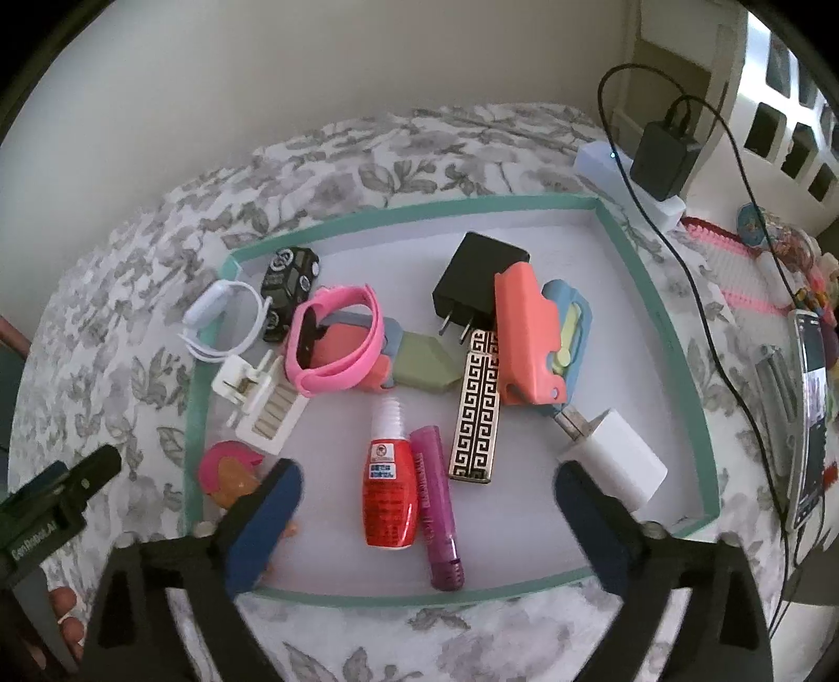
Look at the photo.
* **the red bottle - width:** 25 mm
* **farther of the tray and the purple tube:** the tray
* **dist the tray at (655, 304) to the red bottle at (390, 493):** 187 mm
